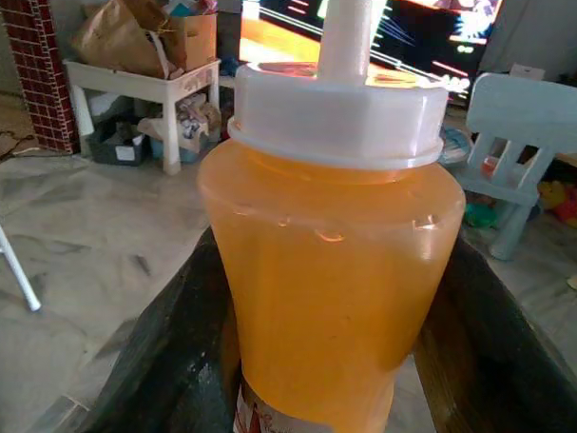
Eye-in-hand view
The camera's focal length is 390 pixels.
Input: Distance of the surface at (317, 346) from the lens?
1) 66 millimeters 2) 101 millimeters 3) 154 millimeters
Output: 1)
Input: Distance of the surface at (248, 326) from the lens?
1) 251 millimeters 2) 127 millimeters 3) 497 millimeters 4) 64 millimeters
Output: 4)
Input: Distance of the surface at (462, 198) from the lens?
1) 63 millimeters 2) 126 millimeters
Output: 1)
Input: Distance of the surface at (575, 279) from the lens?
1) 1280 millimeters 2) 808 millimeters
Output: 1)
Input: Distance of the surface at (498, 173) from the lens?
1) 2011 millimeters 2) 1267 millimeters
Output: 2)
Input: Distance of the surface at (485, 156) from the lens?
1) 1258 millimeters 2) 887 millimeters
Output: 1)
